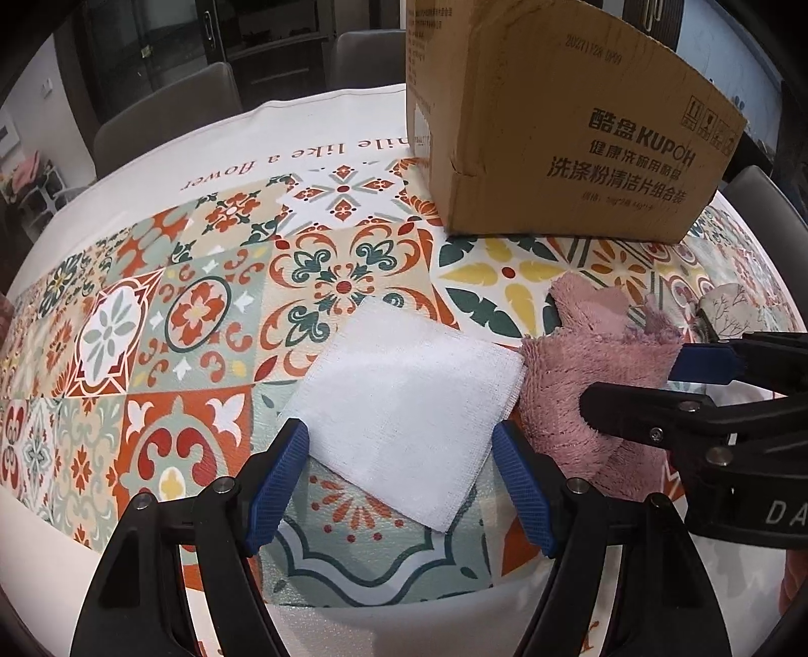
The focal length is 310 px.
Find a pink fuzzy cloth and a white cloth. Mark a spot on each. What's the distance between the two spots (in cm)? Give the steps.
Pink fuzzy cloth: at (596, 345), depth ≈ 10.7 cm
White cloth: at (402, 402), depth ≈ 12.3 cm
Difference in the image plane ≈ 8.1 cm
Depth difference = 12.3 - 10.7 = 1.6 cm
Straight-line distance = √(difference in the image plane² + depth difference²) = √(8.1² + 1.6²) = 8.3 cm
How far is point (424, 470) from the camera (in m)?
0.110
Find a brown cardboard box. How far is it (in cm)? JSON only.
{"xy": [551, 119], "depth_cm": 10.4}
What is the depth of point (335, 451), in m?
0.115
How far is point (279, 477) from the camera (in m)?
0.084
